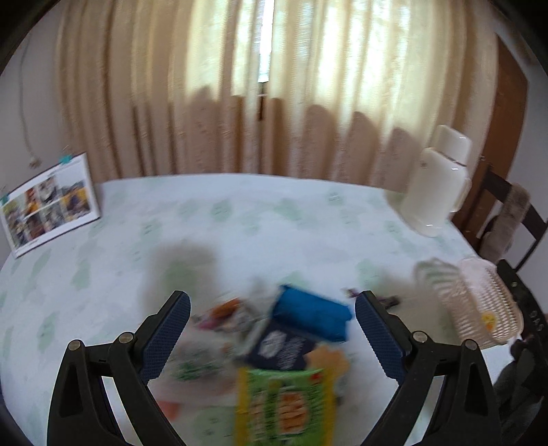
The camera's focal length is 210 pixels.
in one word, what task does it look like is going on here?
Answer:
sorting
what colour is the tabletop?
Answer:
the tabletop is white.
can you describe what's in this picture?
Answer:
a dark two-fingered gripper is held over a white table with a bunch of colourful packets on it, a white basket to the right and a curtain behind.
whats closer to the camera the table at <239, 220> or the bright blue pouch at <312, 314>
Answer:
the bright blue pouch
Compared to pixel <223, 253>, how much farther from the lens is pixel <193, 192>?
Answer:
about 4.0 in
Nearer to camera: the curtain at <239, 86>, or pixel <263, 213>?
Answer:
pixel <263, 213>
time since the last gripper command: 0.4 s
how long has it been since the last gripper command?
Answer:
it's been 0.4 s since the last gripper command.
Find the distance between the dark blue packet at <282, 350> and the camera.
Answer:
about 7.5 in
